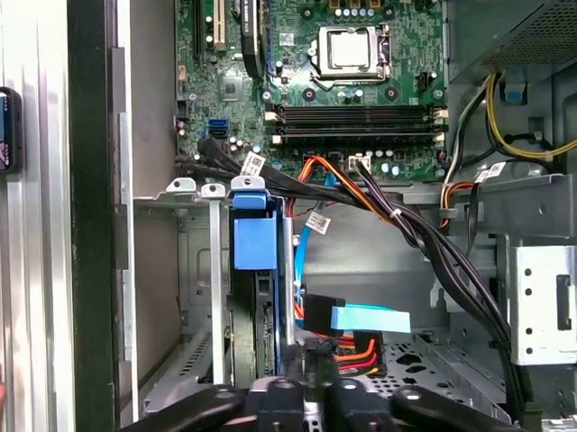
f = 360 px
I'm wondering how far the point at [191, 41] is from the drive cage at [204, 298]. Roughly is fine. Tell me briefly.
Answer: Close to 24 cm.
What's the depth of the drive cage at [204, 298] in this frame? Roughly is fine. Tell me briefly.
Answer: Somewhere near 33 cm.
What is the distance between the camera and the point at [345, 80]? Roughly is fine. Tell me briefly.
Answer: That's 32 cm.
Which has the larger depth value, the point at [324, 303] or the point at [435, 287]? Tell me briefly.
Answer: The point at [435, 287] is further.
